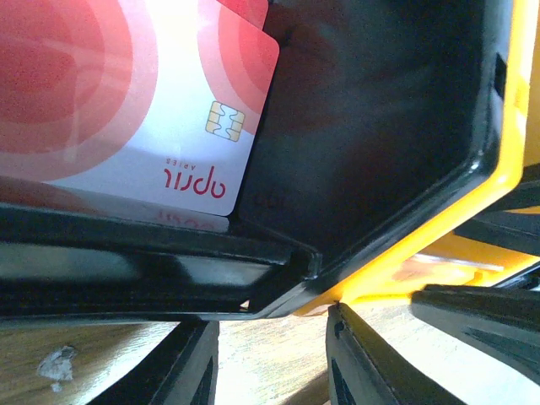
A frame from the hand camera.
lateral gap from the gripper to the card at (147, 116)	left by 3 cm
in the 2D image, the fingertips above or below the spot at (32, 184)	below
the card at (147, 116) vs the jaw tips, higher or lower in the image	higher
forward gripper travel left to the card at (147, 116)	1 cm
